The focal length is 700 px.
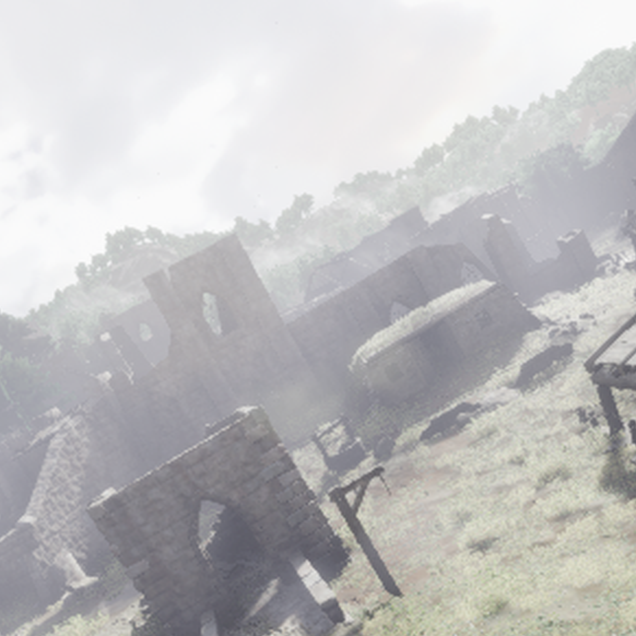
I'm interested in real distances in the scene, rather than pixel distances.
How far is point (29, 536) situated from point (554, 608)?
2643 cm

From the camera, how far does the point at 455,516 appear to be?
2123 centimetres

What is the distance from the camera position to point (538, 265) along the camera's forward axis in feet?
170

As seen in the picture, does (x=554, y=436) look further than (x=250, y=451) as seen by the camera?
Yes

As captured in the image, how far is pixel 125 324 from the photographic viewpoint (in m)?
65.4

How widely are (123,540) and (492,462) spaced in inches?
508

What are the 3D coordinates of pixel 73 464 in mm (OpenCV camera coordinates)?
(-12600, 7717, 35853)

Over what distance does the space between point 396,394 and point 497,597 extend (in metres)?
21.0

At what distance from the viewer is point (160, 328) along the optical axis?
66.1m

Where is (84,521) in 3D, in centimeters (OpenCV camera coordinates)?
(-1180, 1036, 3448)

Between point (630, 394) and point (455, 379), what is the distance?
1090cm

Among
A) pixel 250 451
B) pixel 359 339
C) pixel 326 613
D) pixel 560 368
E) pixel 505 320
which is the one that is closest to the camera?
pixel 326 613

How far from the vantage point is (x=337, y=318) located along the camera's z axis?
1715 inches

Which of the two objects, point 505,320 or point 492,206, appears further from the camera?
point 492,206

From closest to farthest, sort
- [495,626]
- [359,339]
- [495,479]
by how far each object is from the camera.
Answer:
1. [495,626]
2. [495,479]
3. [359,339]

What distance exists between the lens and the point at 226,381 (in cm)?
4157

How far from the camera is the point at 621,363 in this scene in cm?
1968

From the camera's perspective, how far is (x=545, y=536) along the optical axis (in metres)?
17.6

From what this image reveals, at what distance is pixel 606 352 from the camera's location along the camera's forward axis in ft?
71.0

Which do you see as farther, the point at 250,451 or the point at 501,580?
the point at 250,451

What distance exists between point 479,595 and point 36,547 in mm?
24614

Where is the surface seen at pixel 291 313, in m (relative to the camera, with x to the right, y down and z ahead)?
(-2.52, 0.12, 71.52)

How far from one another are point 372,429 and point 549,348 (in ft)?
28.9
